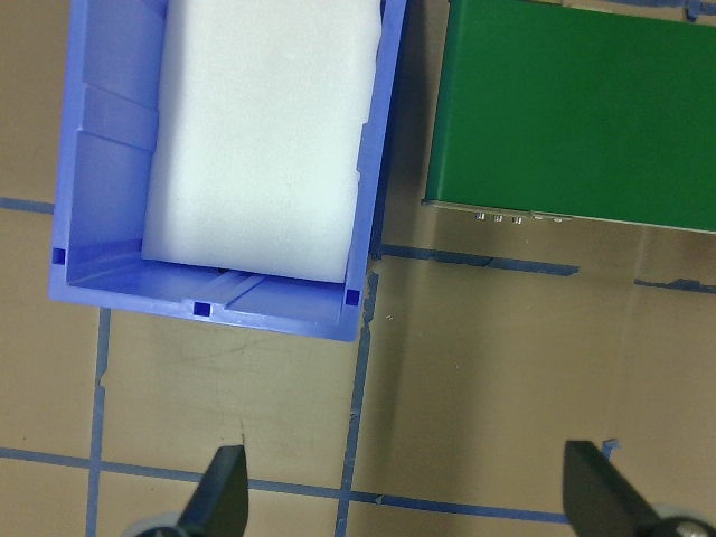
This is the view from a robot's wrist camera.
What's the length of the vector from the spot at (510, 60) to the spot at (516, 156) in mm?
68

What's the length of the vector from the spot at (587, 75) to the spot at (515, 163) in mm?
82

What's the length of the vector from the spot at (126, 440) to the spot at (486, 370) in mm?
347

How far from the camera would you say the spot at (515, 163) is in mm?
386

Which is closer: the spot at (510, 60), the spot at (126, 440)?
spot at (510, 60)

Tell me the distance from the viewpoint to the spot at (587, 75). Report lengths in mm.
378

